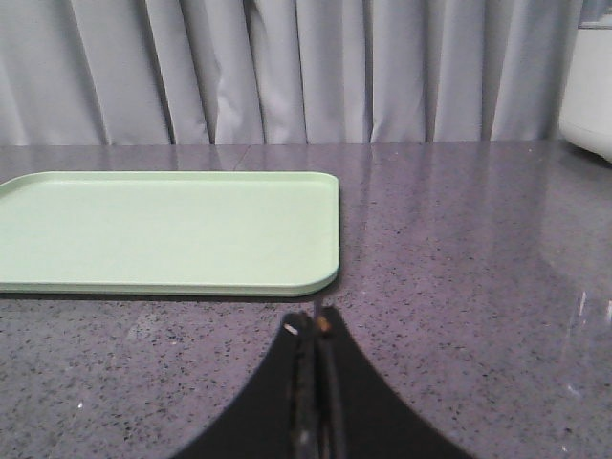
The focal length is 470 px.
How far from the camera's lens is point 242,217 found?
45.5 centimetres

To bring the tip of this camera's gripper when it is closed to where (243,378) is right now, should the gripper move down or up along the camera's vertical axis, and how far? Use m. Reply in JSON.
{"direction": "down", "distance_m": 0.052}

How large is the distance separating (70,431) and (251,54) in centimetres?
61.4

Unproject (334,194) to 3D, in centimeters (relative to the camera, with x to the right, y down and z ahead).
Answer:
(3.3, -2.5, 50.4)

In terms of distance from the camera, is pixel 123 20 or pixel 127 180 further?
pixel 123 20

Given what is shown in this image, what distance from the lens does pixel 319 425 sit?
0.085 metres

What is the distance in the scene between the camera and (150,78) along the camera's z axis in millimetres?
730

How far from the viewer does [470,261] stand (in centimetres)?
36.4

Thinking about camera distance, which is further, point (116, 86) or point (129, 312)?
point (116, 86)

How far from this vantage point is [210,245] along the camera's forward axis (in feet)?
1.309

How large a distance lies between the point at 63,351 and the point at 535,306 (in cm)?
29.1

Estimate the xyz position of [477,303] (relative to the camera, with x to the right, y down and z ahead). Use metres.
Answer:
(0.114, 0.056, 0.310)

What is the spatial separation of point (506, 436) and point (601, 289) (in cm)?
16.5

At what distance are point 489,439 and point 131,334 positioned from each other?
20.4 centimetres

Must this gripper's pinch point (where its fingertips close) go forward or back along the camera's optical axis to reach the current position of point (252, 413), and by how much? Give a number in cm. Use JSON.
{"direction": "back", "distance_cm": 4.5}

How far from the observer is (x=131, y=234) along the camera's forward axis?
1.389 ft

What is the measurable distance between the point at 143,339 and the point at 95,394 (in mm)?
46

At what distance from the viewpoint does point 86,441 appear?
0.701 feet

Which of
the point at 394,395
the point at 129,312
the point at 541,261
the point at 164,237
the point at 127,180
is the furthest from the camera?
the point at 127,180

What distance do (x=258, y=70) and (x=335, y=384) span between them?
707mm

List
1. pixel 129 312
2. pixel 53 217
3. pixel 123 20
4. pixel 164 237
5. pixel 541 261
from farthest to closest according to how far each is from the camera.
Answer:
1. pixel 123 20
2. pixel 53 217
3. pixel 164 237
4. pixel 541 261
5. pixel 129 312

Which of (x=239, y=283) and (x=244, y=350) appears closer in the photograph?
(x=244, y=350)

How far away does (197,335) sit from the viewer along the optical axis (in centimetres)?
28.5

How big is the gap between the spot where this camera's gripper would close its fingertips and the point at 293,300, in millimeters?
203

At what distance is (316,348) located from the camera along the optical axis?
0.093 metres

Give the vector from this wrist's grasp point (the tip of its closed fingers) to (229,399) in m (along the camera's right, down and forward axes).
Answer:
(-0.039, 0.058, 0.119)

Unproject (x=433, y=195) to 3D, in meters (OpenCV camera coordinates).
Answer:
(0.140, -0.024, 0.506)
